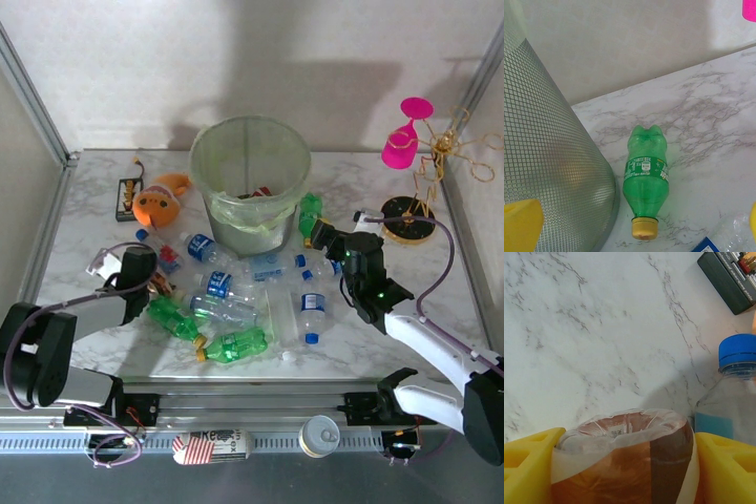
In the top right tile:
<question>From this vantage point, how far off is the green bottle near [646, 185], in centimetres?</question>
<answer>25.8cm.</answer>
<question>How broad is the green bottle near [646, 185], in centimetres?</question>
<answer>5.7cm.</answer>
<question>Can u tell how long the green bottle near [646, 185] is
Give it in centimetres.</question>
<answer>15.1cm.</answer>
